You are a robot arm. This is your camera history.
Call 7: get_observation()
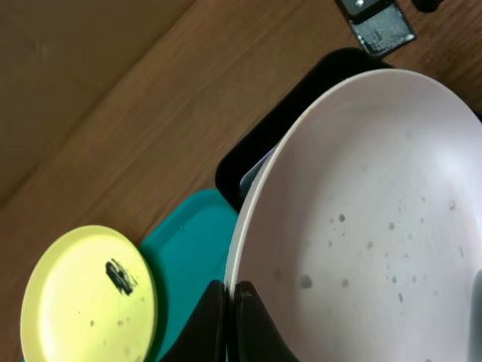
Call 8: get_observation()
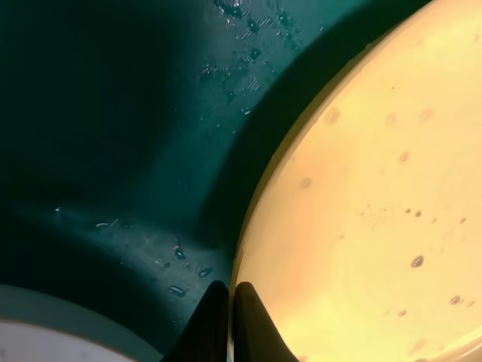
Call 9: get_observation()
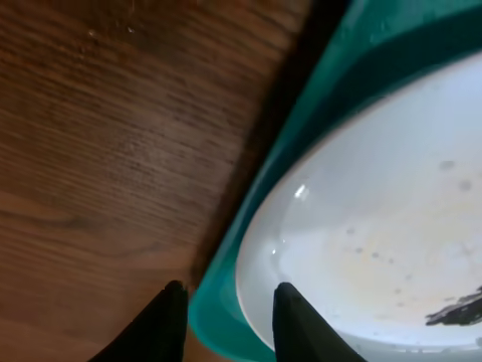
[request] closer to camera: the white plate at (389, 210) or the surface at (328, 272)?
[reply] the white plate at (389, 210)
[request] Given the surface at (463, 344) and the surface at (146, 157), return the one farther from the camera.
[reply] the surface at (463, 344)
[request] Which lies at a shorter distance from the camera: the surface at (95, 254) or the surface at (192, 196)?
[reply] the surface at (192, 196)
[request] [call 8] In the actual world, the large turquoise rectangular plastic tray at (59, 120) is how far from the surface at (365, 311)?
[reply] 13.6 centimeters
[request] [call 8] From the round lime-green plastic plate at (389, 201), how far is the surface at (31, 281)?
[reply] 12.3 centimeters
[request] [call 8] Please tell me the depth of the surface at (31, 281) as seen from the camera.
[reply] 9.7 centimeters
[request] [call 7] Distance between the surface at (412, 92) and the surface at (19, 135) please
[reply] 55.1 centimeters
